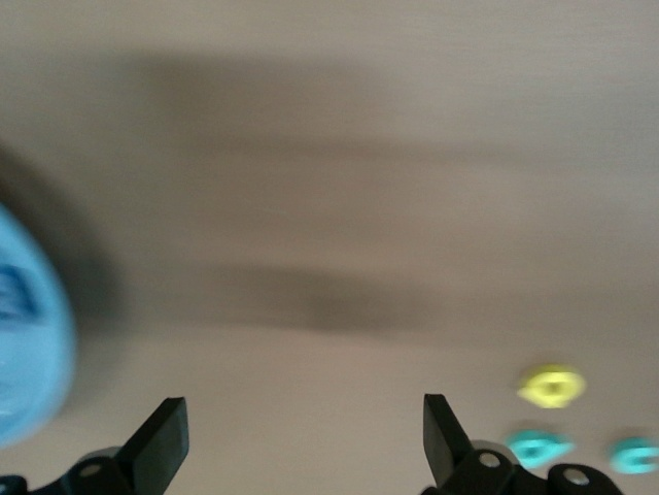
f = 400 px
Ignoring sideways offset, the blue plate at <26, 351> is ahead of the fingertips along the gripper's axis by 5.7 centimetres.
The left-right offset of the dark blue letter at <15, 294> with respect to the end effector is 15.3 centimetres left.
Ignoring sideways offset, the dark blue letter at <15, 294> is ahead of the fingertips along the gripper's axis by 4.3 centimetres.
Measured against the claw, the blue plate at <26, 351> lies left.
